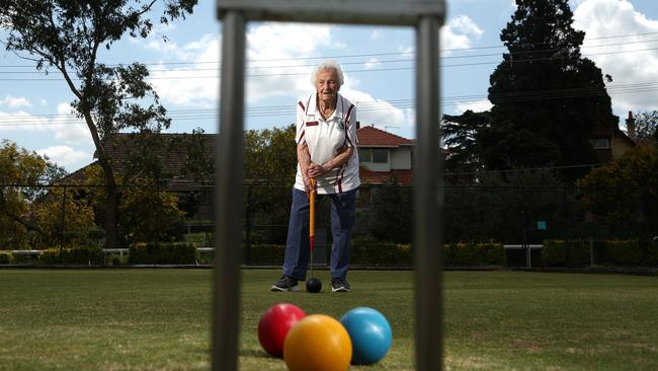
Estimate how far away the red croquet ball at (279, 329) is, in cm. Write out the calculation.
Edge pixels: (295, 305), (267, 354)
True span ≈ 21.5 cm
Apparent span = √((295 - 267)² + (354 - 305)²) = 56 px
Focal length ≈ 680 px
Distance = focal length · true span / apparent span = 680 · 21.5 / 56 = 261.1 cm
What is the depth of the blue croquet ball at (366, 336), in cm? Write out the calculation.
Edge pixels: (366, 307), (366, 365)
True span ≈ 21.4 cm
Apparent span = 365 - 307 = 58 px
Distance = focal length · true span / apparent span = 680 · 21.4 / 58 = 250.9 cm
